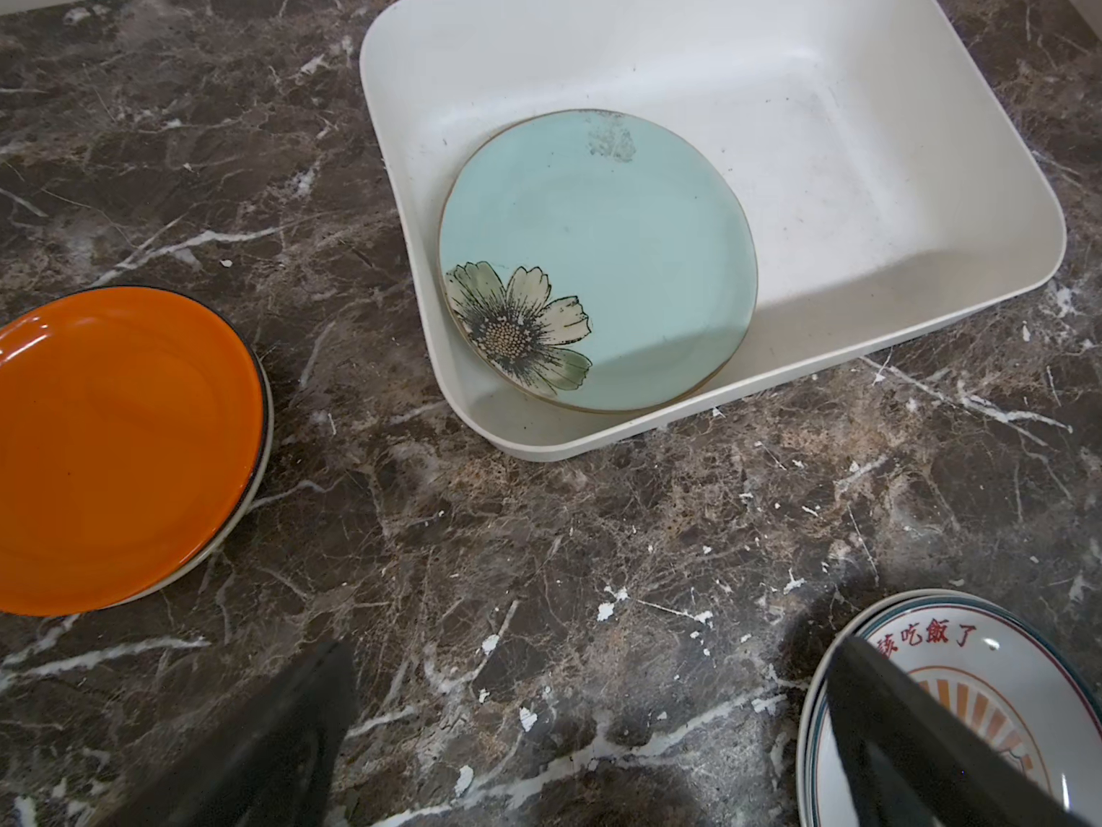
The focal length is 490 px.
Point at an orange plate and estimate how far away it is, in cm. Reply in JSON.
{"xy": [95, 427], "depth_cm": 25.1}
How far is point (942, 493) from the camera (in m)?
0.310
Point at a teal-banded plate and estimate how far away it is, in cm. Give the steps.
Pixel: (595, 238)
Opposite edges: (440, 261), (755, 261)
Span in the image = 755 - 440 = 315 px
Physical span ≈ 19.1 cm
Depth = focal length · physical span / span in the image = 490 · 19.1 / 315 = 29.7 cm
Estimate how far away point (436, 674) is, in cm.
25.2
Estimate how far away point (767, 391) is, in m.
0.312
